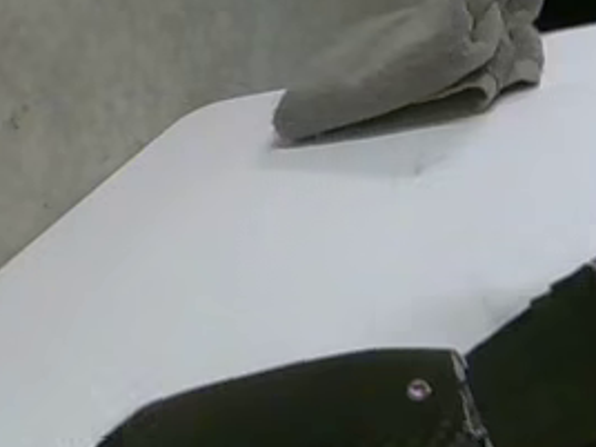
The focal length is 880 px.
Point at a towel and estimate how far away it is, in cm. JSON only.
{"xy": [468, 45], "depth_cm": 64.1}
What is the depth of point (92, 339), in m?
0.59
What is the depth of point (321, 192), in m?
0.66
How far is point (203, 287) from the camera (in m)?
0.59
